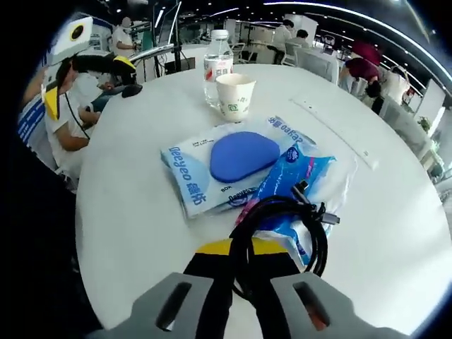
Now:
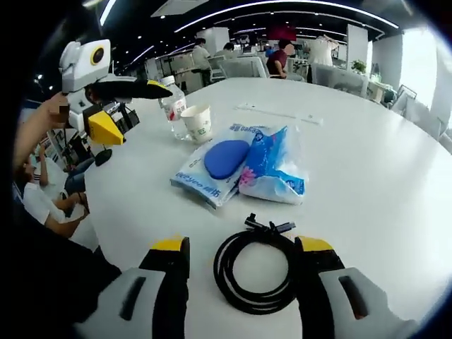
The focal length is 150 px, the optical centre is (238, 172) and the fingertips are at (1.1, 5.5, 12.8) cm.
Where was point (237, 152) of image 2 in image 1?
[259, 156]
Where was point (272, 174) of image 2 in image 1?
[284, 232]
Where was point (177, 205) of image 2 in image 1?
[156, 185]
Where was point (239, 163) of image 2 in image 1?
[254, 170]
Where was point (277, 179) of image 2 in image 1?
[287, 239]
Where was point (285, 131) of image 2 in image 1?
[329, 164]
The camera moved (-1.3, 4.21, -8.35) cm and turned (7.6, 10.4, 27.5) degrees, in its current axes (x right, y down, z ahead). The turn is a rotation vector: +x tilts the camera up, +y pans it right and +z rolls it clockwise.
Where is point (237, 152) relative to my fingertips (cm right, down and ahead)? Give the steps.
Match in image 1: (259, 156)
Lens distortion: small
With the camera's turn undone = (259, 156) rotated by (-7.6, -10.4, -27.5) degrees = (228, 174)
Shift in y = 174 - 152 = 22 px
Pixels from centre = 174 - 172 = 2 px
Depth = (focal length × move down - pixels from centre × move ahead) / shift = (150 × 4.21 - 2 × (-8.35)) / 22 = (631.5 - (-16.7)) / 22 = 648.2 / 22 = 29.5 cm
Right of the camera = (x - centre x) × depth / focal length = (237 - 238) × 29.5 / 150 = -0.2 cm
Down from the camera = (y - centre y) × depth / focal length = (152 - 172) × 29.5 / 150 = -3.9 cm
Offset = (right, down, depth) - fingertips = (-0.2, -3.9, 29.5) - (1.1, 5.5, 12.8) = (-1.3, -9.4, 16.7) cm
Between the fingers? no
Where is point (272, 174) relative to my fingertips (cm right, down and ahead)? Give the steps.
Match in image 1: (284, 232)
Lens distortion: small
With the camera's turn undone = (284, 232) rotated by (-7.6, -10.4, -27.5) degrees = (285, 229)
Shift in y = 229 - 174 = 55 px
Pixels from centre = 229 - 172 = 57 px
Depth = (focal length × move down - pixels from centre × move ahead) / shift = (150 × 4.21 - 57 × (-8.35)) / 55 = (631.5 - (-475.95)) / 55 = 1107.45 / 55 = 20.1 cm
Right of the camera = (x - centre x) × depth / focal length = (272 - 238) × 20.1 / 150 = 4.6 cm
Down from the camera = (y - centre y) × depth / focal length = (174 - 172) × 20.1 / 150 = 0.3 cm
Offset = (right, down, depth) - fingertips = (4.6, 0.3, 20.1) - (1.1, 5.5, 12.8) = (3.5, -5.2, 7.3) cm
Between the fingers? no
